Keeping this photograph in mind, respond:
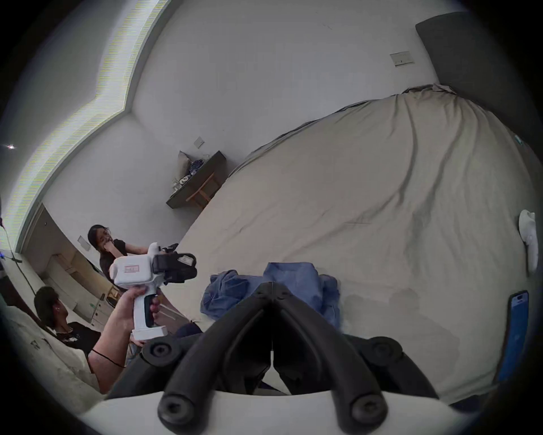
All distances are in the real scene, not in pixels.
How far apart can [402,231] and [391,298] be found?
0.436ft

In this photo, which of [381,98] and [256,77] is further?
[256,77]

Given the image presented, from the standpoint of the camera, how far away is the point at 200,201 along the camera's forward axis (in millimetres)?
1661

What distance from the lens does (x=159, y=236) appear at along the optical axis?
6.378ft

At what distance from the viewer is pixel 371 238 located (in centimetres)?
28.8

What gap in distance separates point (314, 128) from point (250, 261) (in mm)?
1015

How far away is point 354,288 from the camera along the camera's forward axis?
0.247m

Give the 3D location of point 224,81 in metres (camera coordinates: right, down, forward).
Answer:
(-0.426, -1.231, 1.075)

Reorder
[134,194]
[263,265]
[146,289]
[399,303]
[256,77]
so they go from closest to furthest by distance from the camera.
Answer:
[399,303]
[146,289]
[263,265]
[256,77]
[134,194]

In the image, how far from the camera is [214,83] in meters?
1.109

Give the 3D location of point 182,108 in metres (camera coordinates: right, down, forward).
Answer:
(-1.023, -1.257, 1.383)

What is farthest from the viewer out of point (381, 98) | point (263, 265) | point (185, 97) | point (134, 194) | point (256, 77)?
point (134, 194)

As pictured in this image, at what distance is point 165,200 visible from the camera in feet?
6.711

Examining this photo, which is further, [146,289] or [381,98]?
[381,98]

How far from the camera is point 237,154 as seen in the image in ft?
5.601

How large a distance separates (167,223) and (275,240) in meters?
2.205

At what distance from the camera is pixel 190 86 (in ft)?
3.801

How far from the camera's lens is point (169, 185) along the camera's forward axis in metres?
2.096

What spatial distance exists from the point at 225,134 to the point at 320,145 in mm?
1220

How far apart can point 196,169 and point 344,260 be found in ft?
6.157

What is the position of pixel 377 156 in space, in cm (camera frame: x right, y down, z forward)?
(34.7, -20.1, 43.2)

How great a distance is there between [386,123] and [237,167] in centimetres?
126.4

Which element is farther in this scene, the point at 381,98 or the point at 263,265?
the point at 381,98
